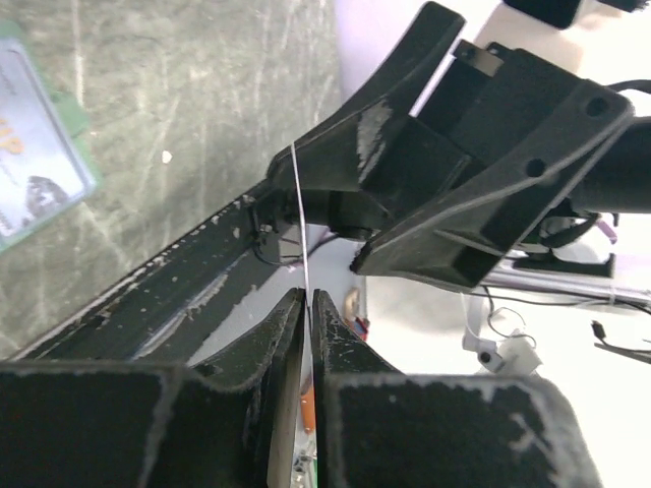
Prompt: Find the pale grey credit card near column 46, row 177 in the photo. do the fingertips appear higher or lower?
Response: lower

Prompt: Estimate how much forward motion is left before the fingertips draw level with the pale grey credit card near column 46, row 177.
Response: 9.9cm

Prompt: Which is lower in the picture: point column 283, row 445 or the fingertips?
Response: point column 283, row 445

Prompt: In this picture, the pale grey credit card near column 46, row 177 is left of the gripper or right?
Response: left

